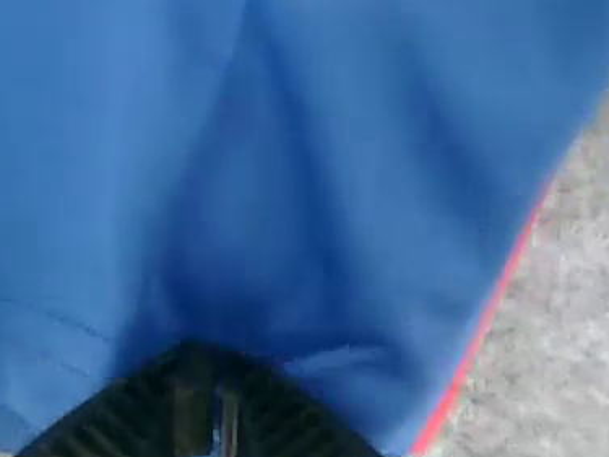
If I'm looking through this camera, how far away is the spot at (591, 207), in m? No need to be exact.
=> About 0.15 m from the camera.
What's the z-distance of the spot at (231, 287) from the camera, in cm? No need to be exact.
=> 13 cm.
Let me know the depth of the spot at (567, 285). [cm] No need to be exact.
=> It's 15 cm away.
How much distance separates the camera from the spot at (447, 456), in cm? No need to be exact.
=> The spot at (447, 456) sits about 17 cm away.
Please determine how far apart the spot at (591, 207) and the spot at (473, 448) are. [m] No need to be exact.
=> Straight line: 0.06 m.
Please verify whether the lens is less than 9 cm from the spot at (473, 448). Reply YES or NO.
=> NO
